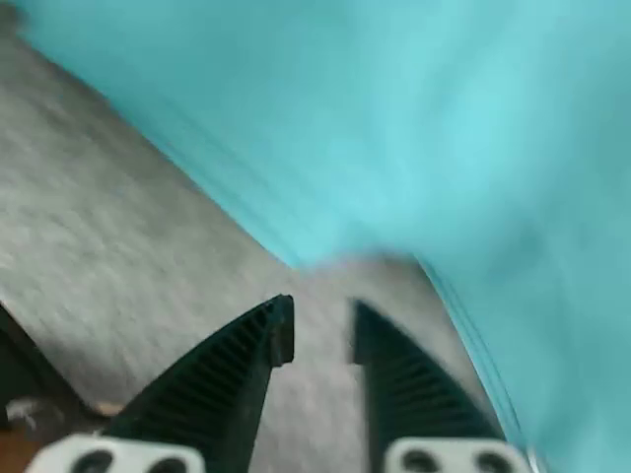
distance between the point at <200, 421> and the point at <615, 369> (m): 0.192
the point at <200, 421> camera range (m): 0.084
camera range to the point at <349, 30> (m): 0.139
